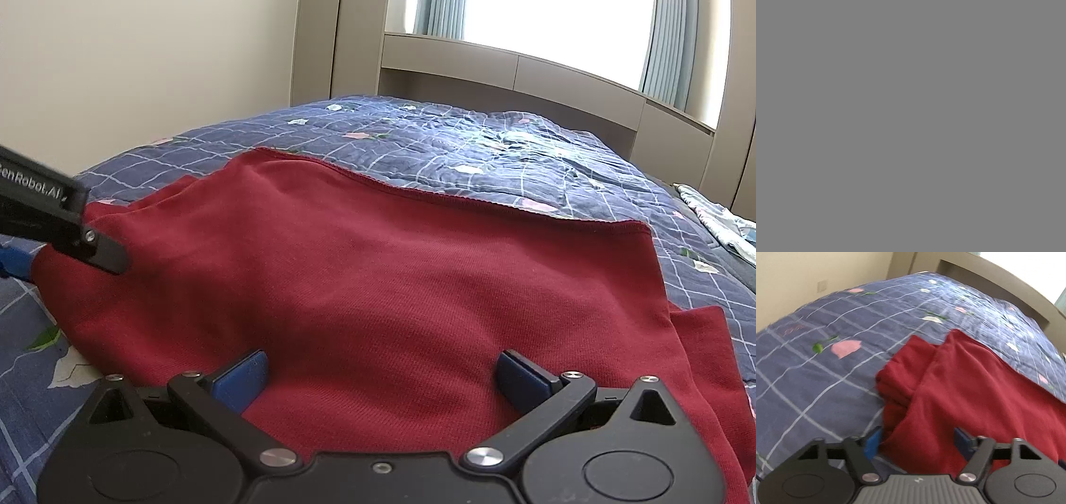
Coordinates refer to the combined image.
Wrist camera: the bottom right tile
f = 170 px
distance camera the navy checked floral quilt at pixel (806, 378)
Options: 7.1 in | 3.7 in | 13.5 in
7.1 in
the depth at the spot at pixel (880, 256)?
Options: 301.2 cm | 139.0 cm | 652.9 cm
139.0 cm
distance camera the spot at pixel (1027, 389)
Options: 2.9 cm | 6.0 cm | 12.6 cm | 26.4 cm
26.4 cm
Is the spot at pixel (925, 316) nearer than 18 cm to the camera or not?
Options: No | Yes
No
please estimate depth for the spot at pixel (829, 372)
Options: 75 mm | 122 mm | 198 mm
198 mm
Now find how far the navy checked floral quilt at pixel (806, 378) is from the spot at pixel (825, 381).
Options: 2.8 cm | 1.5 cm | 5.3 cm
2.8 cm
